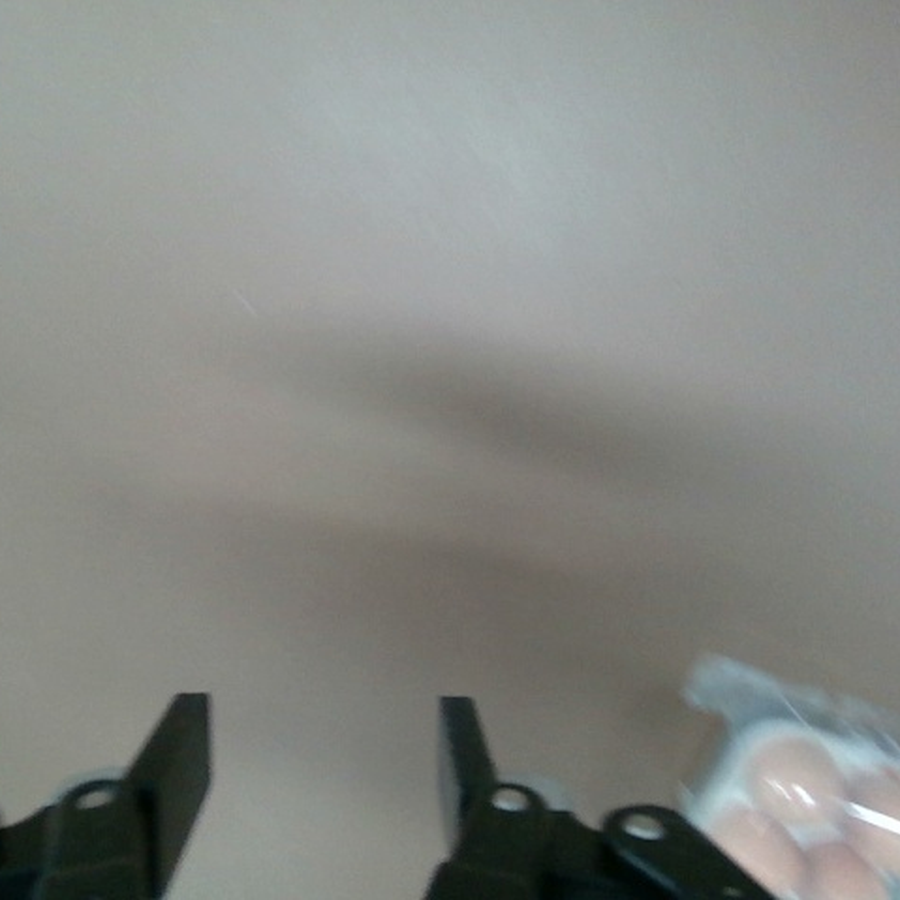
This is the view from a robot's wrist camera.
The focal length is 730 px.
To line up with the brown egg at (x=795, y=776), the gripper must shift right.
Looking down the gripper's axis, the fingertips are behind the brown egg at (x=795, y=776) by 19.2 cm.
As shown by the wrist cam, the gripper reaches the brown egg at (x=795, y=776) in aim by moving down.
